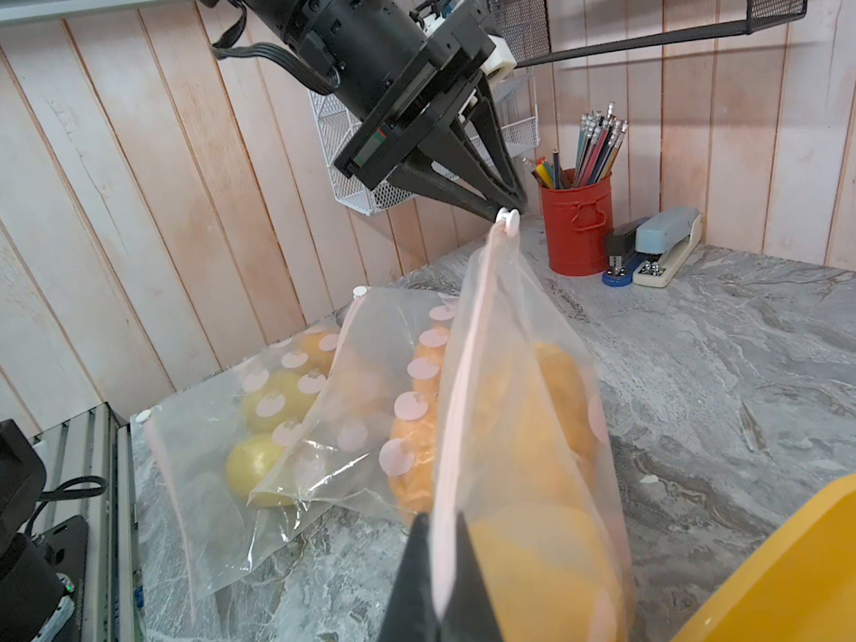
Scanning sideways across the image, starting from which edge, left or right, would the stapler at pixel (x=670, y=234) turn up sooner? right
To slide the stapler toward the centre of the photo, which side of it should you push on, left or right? right
